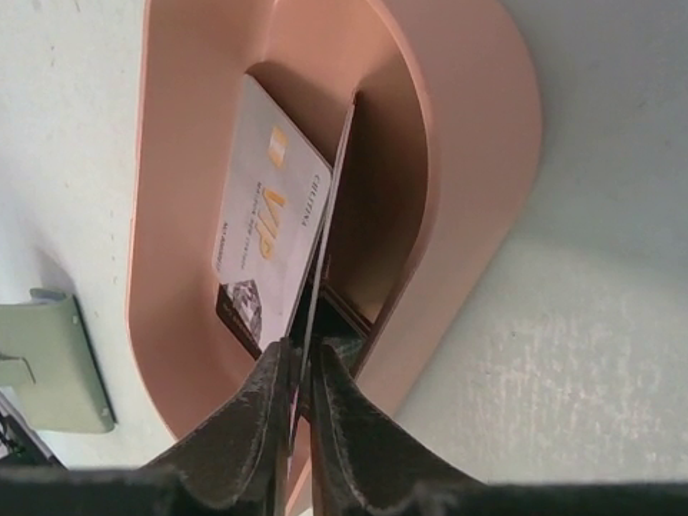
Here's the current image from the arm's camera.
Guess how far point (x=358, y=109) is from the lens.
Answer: 169 millimetres
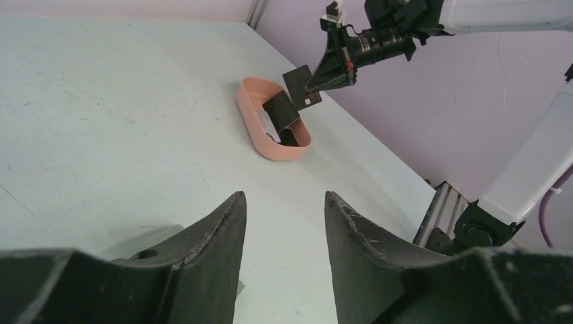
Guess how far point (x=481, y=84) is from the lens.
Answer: 634 millimetres
